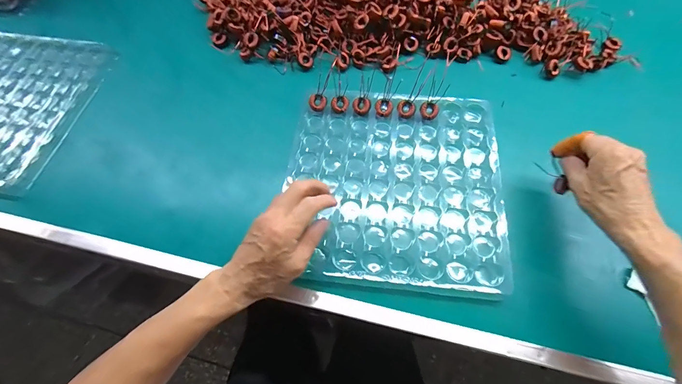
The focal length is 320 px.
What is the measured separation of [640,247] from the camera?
298mm

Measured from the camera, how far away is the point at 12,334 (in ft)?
3.288

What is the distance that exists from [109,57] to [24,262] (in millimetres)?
457

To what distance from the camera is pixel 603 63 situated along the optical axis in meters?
0.518

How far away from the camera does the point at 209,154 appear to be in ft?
1.578

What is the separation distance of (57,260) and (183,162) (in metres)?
0.479

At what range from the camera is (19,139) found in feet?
1.568

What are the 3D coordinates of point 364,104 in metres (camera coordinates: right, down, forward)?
(0.037, -0.133, 0.490)

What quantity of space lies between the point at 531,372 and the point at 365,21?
3.424 ft

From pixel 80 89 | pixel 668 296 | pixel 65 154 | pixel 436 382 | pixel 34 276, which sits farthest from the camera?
pixel 436 382

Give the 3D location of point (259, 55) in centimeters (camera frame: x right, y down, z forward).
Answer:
(-14.1, -23.4, 55.0)

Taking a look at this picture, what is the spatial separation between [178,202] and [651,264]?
54.1 centimetres

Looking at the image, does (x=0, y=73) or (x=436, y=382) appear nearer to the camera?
(x=0, y=73)

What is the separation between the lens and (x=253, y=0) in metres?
0.560

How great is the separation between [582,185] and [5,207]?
0.720 m

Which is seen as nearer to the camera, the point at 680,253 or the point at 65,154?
the point at 680,253

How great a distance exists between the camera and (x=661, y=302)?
0.960ft

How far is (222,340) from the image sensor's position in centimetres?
101.2

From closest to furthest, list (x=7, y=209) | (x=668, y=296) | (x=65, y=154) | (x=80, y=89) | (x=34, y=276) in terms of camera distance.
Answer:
(x=668, y=296) → (x=7, y=209) → (x=65, y=154) → (x=80, y=89) → (x=34, y=276)

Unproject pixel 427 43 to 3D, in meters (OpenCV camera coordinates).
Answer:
(0.149, -0.254, 0.550)

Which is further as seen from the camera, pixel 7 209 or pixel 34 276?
pixel 34 276

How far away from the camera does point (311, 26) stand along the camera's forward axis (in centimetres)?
54.6

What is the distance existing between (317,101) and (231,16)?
0.735 ft
